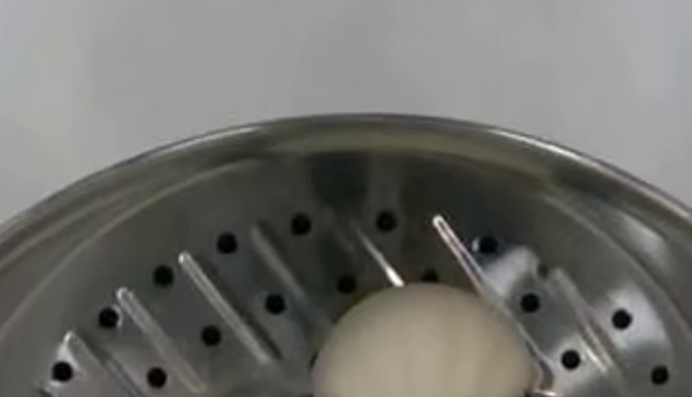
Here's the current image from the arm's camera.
Where along the depth axis is the surface at column 571, row 353, counting from the camera? Answer in centimetres.
Answer: ~24.8 centimetres
By how much does the camera's distance to the surface at column 95, row 347 exceed its distance to the surface at column 666, row 215? Answer in centimetres.
Answer: ~7.1 centimetres
Can you tell how far the surface at column 23, row 91 is from the camera? Answer in centimetres.
Answer: ~37.8 centimetres
